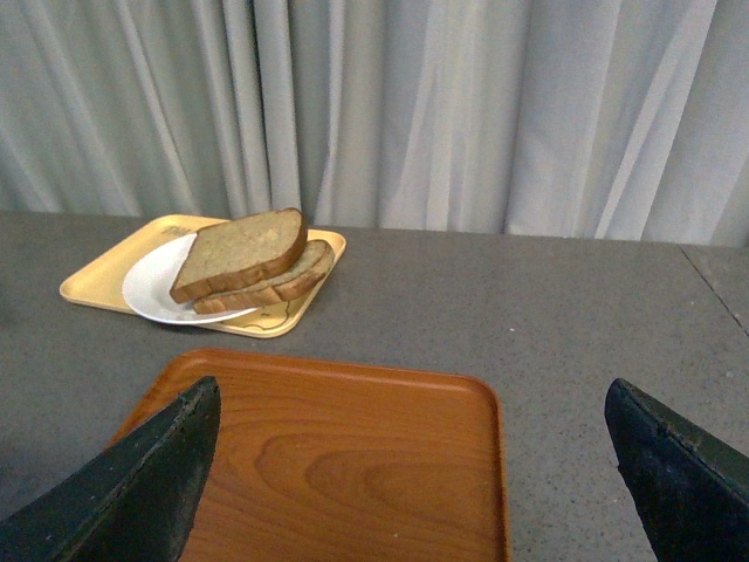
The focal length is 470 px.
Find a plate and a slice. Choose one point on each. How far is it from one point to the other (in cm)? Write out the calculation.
Plate: pixel (149, 280), depth ≈ 55.6 cm
Slice: pixel (240, 252), depth ≈ 48.8 cm
Offset in the image plane ≈ 13.3 cm
Depth offset = 55.6 − 48.8 = 6.8 cm
Distance = √(offset in the image plane² + depth offset²) = √(13.3² + 6.8²) = 14.9 cm
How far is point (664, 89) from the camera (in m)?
0.511
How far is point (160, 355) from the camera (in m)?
0.474
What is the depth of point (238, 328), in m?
0.496
